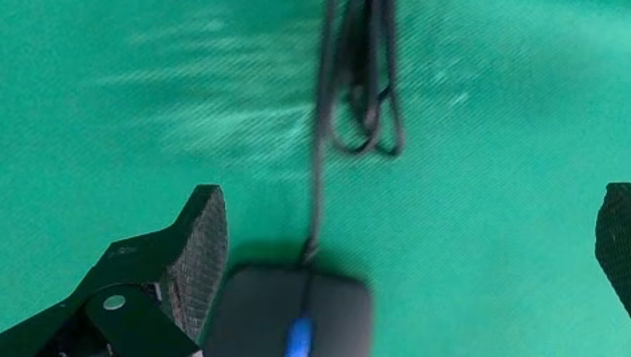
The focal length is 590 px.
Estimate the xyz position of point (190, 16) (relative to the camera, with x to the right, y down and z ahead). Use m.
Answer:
(-0.036, -0.047, 0.175)

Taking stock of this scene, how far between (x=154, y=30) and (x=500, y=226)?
0.14 meters

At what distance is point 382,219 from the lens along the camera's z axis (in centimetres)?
20.7

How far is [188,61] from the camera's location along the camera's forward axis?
17.9 cm

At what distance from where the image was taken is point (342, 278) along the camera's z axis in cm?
20.5

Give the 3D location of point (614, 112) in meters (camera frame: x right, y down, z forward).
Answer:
(0.113, -0.025, 0.210)

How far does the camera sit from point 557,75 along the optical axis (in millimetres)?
201

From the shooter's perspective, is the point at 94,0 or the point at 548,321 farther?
the point at 548,321

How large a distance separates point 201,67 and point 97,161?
0.140 feet

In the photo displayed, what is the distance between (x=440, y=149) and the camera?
0.20 metres

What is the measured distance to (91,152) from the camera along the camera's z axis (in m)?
0.18

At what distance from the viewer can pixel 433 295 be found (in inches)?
8.68

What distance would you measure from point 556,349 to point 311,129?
146mm

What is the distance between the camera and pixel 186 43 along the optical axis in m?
0.18

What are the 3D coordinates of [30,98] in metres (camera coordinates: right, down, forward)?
(-0.081, -0.023, 0.176)

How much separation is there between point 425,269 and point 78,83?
0.13 metres

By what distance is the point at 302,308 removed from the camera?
0.20 m

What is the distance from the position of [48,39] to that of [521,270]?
18.2cm

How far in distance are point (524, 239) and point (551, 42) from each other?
0.08 metres
